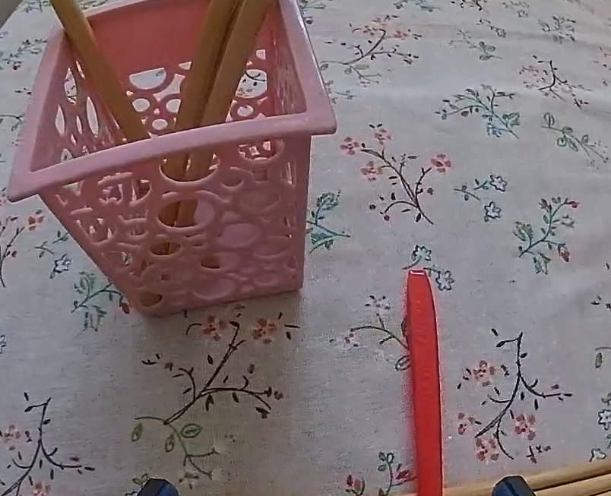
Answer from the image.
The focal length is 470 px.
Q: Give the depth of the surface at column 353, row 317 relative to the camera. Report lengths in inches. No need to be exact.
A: 7 inches
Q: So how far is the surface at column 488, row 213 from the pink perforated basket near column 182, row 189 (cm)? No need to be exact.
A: 15 centimeters
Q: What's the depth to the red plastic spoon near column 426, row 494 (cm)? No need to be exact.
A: 15 centimeters
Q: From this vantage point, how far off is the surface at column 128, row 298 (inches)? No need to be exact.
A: 7 inches
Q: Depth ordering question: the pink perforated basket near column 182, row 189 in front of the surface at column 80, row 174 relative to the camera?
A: no
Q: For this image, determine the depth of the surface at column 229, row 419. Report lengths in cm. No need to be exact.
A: 17 centimeters
